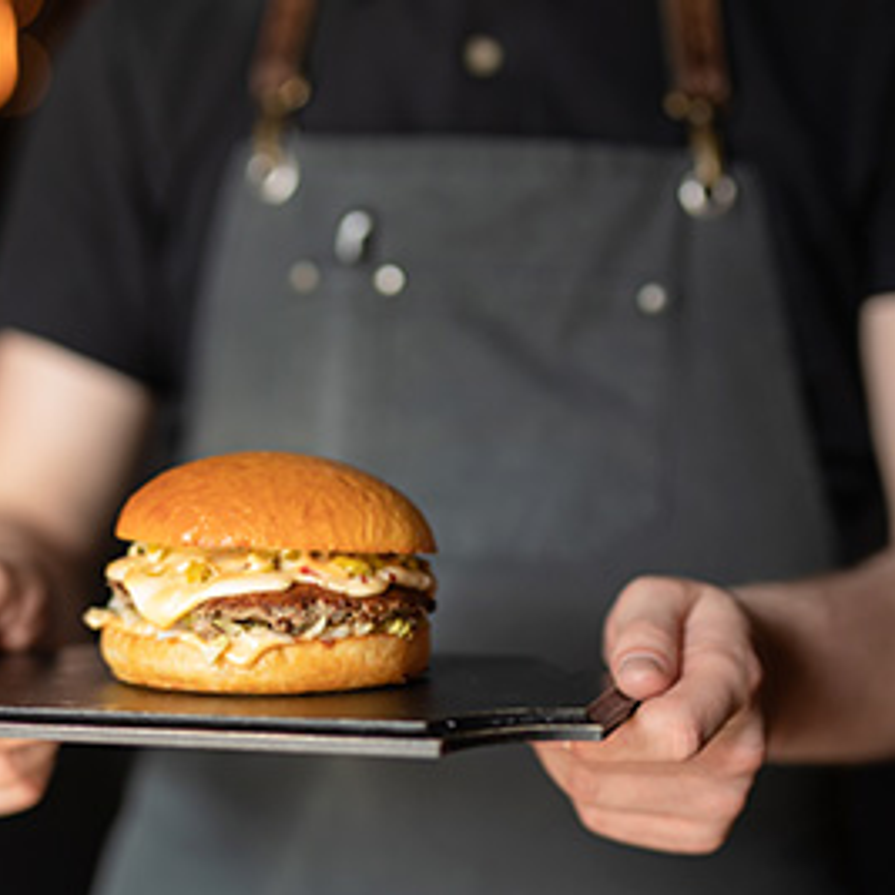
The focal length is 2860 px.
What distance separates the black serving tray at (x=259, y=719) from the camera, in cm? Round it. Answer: I'd estimate 88 cm.
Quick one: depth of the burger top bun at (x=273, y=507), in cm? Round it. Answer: Close to 97 cm.
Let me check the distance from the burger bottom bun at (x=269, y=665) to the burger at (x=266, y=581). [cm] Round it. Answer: Close to 3 cm.
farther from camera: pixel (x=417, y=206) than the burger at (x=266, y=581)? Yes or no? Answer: Yes.
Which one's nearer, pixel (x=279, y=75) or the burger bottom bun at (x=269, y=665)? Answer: Closer: the burger bottom bun at (x=269, y=665)
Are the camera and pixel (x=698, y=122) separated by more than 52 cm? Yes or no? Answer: Yes.
